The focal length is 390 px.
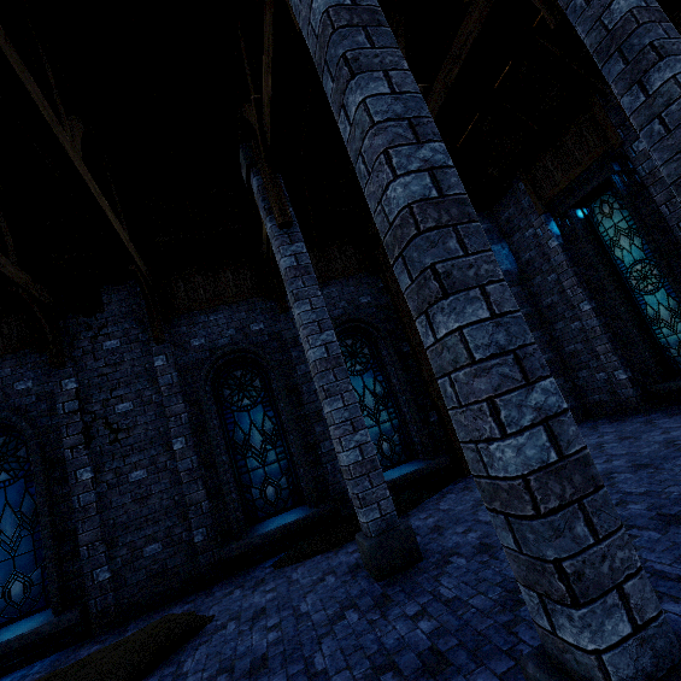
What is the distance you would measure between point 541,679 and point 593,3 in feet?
18.5

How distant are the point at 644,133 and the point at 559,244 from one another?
7.41 metres

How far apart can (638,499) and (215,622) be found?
6215 mm

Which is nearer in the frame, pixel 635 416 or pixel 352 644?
pixel 352 644

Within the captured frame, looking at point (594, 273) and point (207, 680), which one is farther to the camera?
point (594, 273)

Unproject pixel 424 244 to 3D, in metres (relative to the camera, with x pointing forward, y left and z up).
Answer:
(2.24, -0.50, 0.57)

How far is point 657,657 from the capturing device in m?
1.79

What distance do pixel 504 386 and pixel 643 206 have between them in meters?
9.14

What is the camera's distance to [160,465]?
8568 millimetres

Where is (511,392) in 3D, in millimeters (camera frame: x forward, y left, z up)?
(2037, -919, -274)

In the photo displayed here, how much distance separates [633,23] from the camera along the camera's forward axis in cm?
344

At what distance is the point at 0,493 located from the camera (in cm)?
826

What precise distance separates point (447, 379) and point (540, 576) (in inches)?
43.2

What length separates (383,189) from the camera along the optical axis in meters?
2.45

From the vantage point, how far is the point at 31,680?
6482mm

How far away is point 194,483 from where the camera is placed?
28.0 ft

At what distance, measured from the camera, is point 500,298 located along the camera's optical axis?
87.0 inches

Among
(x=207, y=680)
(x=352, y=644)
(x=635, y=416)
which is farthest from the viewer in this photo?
(x=635, y=416)

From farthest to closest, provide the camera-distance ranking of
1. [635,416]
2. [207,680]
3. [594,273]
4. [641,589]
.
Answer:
[594,273] → [635,416] → [207,680] → [641,589]

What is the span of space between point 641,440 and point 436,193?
7.56 m

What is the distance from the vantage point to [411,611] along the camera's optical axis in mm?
4221

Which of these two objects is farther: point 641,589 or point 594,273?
point 594,273

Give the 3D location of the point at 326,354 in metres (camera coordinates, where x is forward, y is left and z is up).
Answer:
(6.08, 0.21, -0.22)
